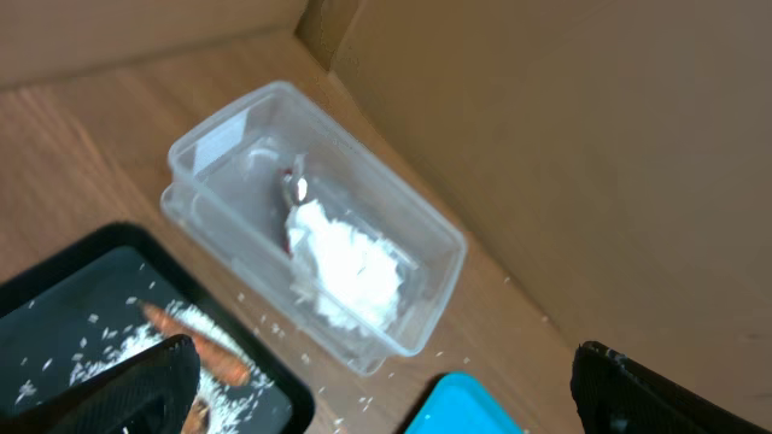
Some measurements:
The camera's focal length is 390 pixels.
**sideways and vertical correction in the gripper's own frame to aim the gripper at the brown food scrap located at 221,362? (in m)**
left 0.158 metres, down 0.214 metres

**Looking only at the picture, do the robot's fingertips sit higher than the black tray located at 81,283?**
no

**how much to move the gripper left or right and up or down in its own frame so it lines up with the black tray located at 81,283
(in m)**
left 0.287 metres, down 0.143 metres

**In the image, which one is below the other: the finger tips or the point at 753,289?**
the finger tips

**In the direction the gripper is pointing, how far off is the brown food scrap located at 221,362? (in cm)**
approximately 20.1 centimetres

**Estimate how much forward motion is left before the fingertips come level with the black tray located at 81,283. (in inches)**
approximately 9.0 inches

